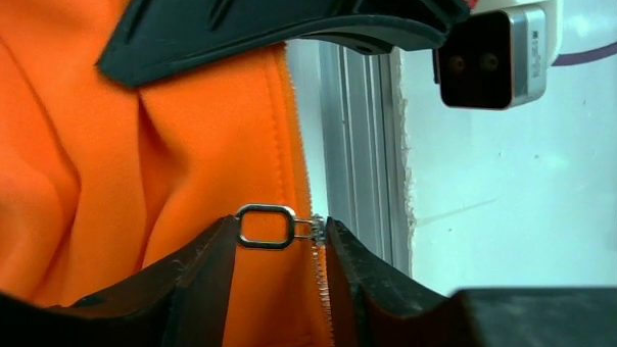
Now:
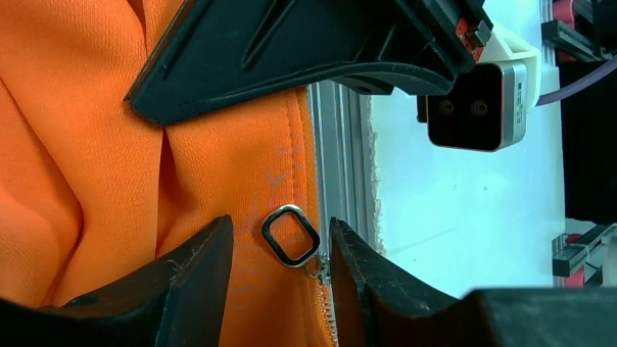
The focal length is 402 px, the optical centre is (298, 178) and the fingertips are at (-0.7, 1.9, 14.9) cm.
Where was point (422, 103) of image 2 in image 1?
[435, 63]
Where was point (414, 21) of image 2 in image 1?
out of view
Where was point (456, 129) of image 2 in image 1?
[468, 87]
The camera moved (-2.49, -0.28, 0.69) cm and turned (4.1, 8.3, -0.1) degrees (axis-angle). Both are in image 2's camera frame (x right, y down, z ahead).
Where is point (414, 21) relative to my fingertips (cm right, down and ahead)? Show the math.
Same point in image 1: out of view, so can't triangulate
Depth: about 14.3 cm
Right of the camera = (x - centre x) * depth / focal length = (414 - 298) * 14.3 / 402 = 4.1 cm
Down from the camera = (y - centre y) * depth / focal length = (21 - 178) * 14.3 / 402 = -5.6 cm
Offset = (right, down, depth) - fingertips = (4.1, -5.6, 14.3) - (-0.7, 1.9, 14.9) = (4.8, -7.5, -0.6) cm
Between the fingers? no
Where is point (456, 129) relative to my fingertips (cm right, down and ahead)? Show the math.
Same point in image 1: (468, 87)
Lens distortion: small
Corrected for the turn = (468, 87) rotated by (-4.1, -8.3, 0.1) degrees = (401, 121)
Shift in x = 401 - 456 = -55 px
Pixels from centre = 401 - 298 = 103 px
Depth = (focal length * move right - pixels from centre * move ahead) / shift = (402 * (-2.49) - 103 * 0.69) / (-55) = (-1000.98 - 71.07) / (-55) = -1072.05 / (-55) = 19.5 cm
Right of the camera = (x - centre x) * depth / focal length = (456 - 298) * 19.5 / 402 = 7.7 cm
Down from the camera = (y - centre y) * depth / focal length = (129 - 178) * 19.5 / 402 = -2.4 cm
Offset = (right, down, depth) - fingertips = (7.7, -2.4, 19.5) - (-0.7, 1.9, 14.9) = (8.4, -4.3, 4.6) cm
Between the fingers? no
